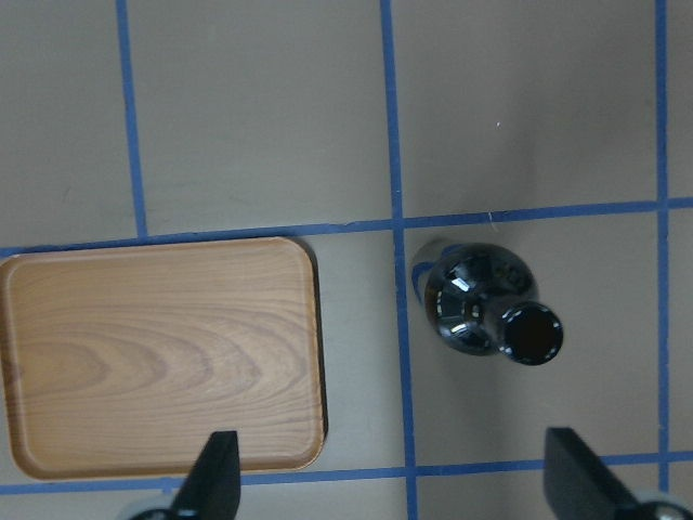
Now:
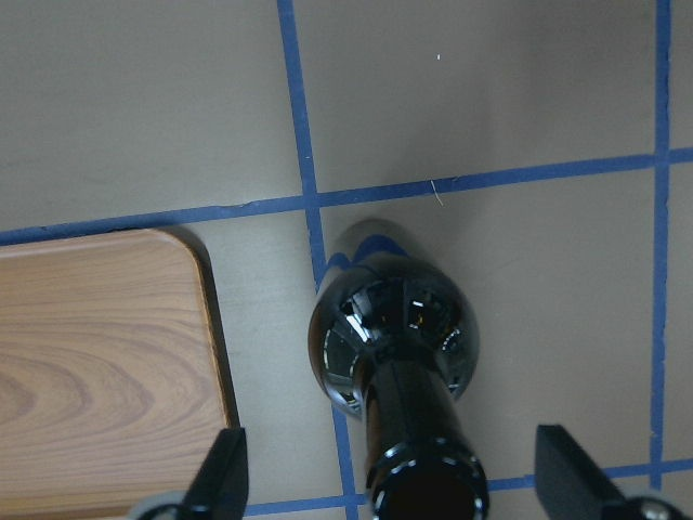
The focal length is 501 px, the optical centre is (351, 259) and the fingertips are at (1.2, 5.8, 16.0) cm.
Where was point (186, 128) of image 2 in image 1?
[311, 166]
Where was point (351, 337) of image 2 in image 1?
[456, 292]
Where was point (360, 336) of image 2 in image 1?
[462, 290]
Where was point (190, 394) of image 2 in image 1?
[290, 371]
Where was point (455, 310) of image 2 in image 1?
[526, 277]
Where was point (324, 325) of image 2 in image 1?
[436, 289]
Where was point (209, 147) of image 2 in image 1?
[326, 180]
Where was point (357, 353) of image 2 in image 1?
[463, 300]
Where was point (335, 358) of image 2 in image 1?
[446, 307]
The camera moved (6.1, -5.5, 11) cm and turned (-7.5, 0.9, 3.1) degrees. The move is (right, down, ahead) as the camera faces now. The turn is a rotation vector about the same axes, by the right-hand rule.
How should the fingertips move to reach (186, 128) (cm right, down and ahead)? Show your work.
In image 1: (311, 166)
Lens distortion: small
Without the rotation = (311, 166) rotated by (7.5, -0.9, -3.1) degrees = (295, 99)
Disparity in x = 295 - 186 = 109 px
Pixels from centre = 295 - 351 = -56 px
Depth = (focal length * move right - pixels from centre * move ahead) / disparity = (501 * 6.1 - (-56) * 11) / 109 = (3056.1 - (-616)) / 109 = 3672.1 / 109 = 33.7 cm
Right of the camera = (x - centre x) * depth / focal length = (186 - 351) * 33.7 / 501 = -11.1 cm
Down from the camera = (y - centre y) * depth / focal length = (128 - 259) * 33.7 / 501 = -8.8 cm
From the fingertips = (right, down, depth) - fingertips = (-11.1, -8.8, 33.7) - (1.2, 5.8, 16.0) = (-12.3, -14.6, 17.7) cm
If I closed now, would that point be between the fingertips? no
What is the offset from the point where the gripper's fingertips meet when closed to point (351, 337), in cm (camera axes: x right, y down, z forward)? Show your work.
In image 1: (456, 292)
Lens distortion: small
Without the rotation = (456, 292) rotated by (7.5, -0.9, -3.1) degrees = (448, 221)
Disparity in y = 221 - 337 = -116 px
Pixels from centre = 221 - 259 = -38 px
Depth = (focal length * move down - pixels from centre * move ahead) / disparity = (501 * (-5.5) - (-38) * 11) / (-116) = (-2755.5 - (-418)) / (-116) = -2337.5 / (-116) = 20.2 cm
Right of the camera = (x - centre x) * depth / focal length = (351 - 351) * 20.2 / 501 = 0.0 cm
Down from the camera = (y - centre y) * depth / focal length = (337 - 259) * 20.2 / 501 = 3.1 cm
From the fingertips = (right, down, depth) - fingertips = (0.0, 3.1, 20.2) - (1.2, 5.8, 16.0) = (-1.2, -2.7, 4.2) cm
If I closed now, would that point be between the fingertips? no
